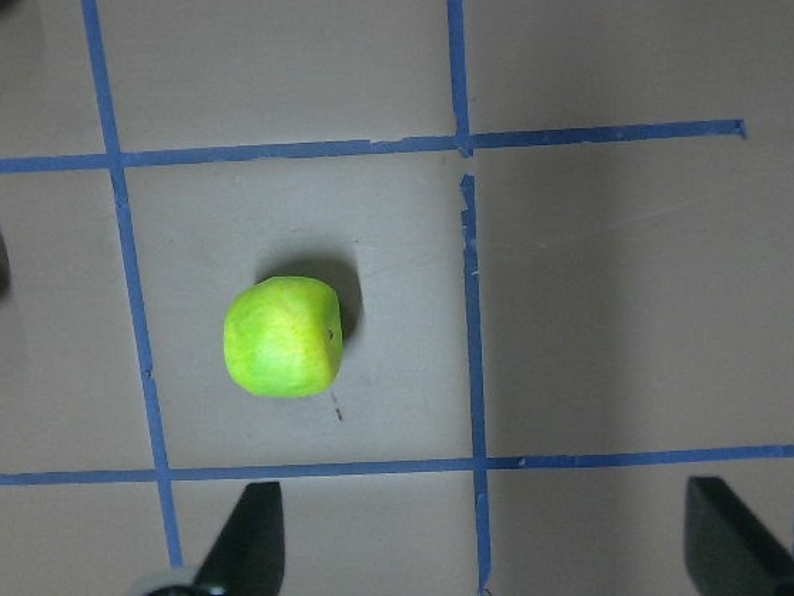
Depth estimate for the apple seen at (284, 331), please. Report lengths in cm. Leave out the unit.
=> 39.7
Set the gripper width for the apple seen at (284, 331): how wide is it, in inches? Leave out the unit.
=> 2.9
